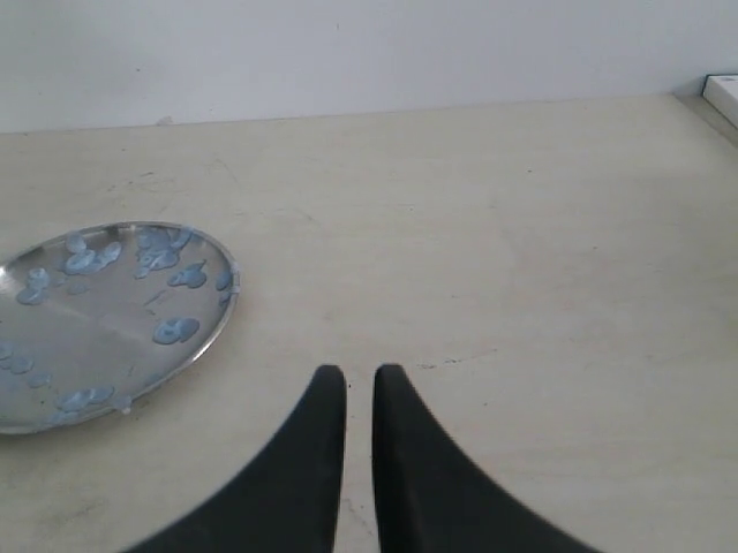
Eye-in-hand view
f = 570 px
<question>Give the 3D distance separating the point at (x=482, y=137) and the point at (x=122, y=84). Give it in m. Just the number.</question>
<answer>0.393</answer>
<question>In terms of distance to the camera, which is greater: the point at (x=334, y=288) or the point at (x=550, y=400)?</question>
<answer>point at (x=334, y=288)</answer>
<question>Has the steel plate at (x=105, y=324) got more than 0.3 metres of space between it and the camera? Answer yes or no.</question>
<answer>yes</answer>
